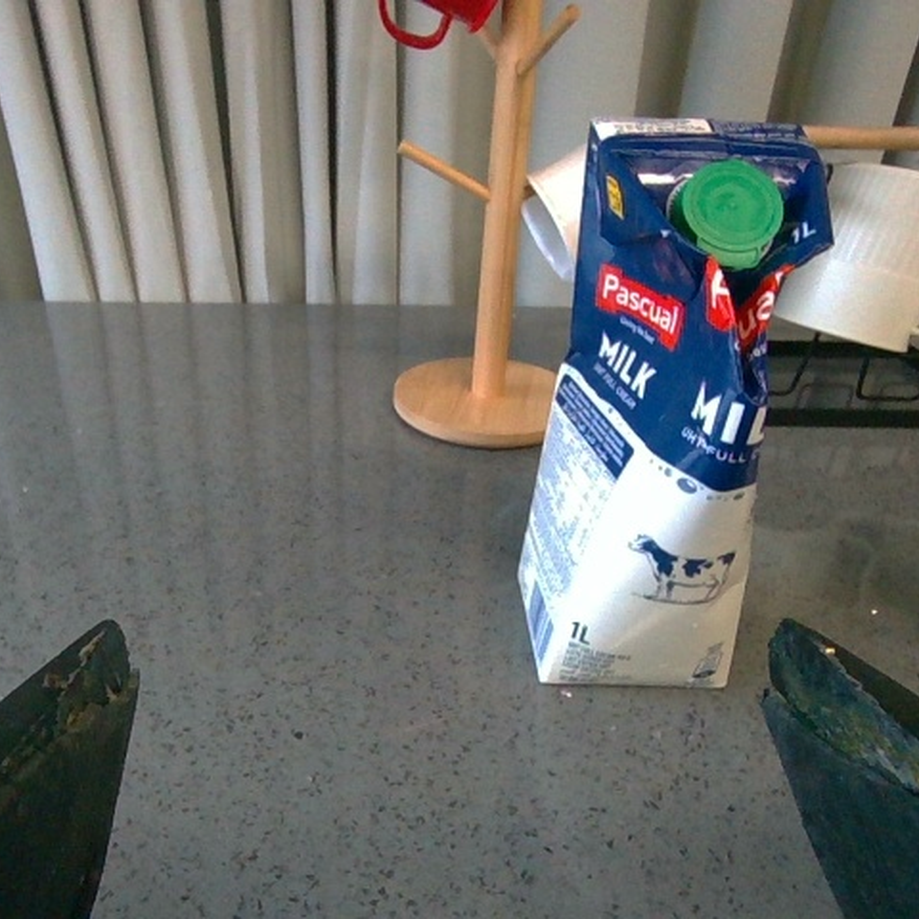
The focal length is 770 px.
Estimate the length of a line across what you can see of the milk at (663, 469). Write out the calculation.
Actual size ≈ 19.9 cm
Endpoints: (629, 682), (720, 122)
Size in the image = √((720 - 629)² + (682 - 122)²) = 567 px
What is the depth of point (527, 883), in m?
0.230
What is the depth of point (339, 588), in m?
0.357
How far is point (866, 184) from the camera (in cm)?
44.2
